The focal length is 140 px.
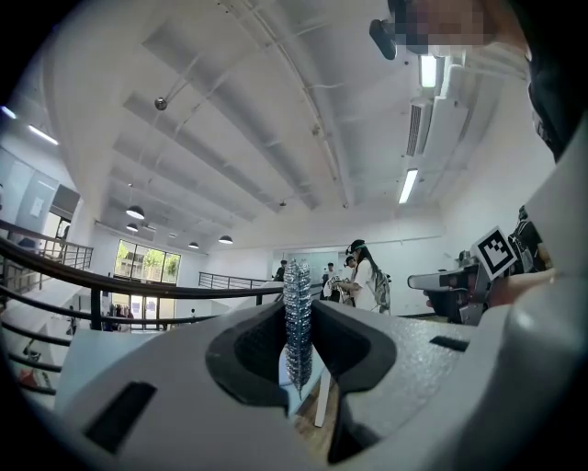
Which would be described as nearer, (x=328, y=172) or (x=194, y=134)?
(x=194, y=134)

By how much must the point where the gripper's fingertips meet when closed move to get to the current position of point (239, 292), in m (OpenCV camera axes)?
(-0.540, 0.515, 1.120)

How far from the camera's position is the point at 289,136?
2384 millimetres

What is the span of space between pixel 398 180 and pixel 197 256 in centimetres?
870.4

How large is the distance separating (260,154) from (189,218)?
15.490ft

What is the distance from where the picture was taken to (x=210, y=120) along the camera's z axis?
6.352ft

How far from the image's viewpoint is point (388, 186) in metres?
3.34

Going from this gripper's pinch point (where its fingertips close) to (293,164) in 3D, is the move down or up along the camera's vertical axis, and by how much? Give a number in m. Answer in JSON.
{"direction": "up", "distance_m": 1.719}

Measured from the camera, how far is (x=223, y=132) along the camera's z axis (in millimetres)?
2243

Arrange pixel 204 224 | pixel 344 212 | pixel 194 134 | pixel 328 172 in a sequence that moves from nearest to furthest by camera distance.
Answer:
pixel 194 134, pixel 328 172, pixel 344 212, pixel 204 224

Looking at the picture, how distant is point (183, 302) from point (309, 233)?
267.40 inches

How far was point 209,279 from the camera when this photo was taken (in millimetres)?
6039

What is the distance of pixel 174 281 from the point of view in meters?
5.33

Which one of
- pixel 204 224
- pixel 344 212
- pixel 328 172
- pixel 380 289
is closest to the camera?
pixel 380 289

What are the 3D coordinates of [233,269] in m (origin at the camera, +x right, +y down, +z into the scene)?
(-2.688, 1.596, 5.770)

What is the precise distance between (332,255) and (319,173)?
11.787ft

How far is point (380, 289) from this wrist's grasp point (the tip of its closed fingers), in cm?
174.7

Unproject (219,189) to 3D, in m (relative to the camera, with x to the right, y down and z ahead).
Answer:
(-2.442, -1.426, 4.077)

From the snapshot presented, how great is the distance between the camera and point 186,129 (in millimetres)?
1996

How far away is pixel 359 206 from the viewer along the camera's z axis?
4.26m

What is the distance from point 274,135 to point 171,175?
321.1 centimetres

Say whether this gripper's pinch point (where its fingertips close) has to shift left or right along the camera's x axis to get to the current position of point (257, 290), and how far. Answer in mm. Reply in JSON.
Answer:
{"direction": "left", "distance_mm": 421}

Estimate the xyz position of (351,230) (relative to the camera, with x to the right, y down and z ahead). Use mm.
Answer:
(1791, -112, 4205)

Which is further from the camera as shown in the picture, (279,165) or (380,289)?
(279,165)

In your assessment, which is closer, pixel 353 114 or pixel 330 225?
pixel 353 114

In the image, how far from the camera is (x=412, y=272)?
10.364 feet

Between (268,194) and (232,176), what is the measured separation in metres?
1.34
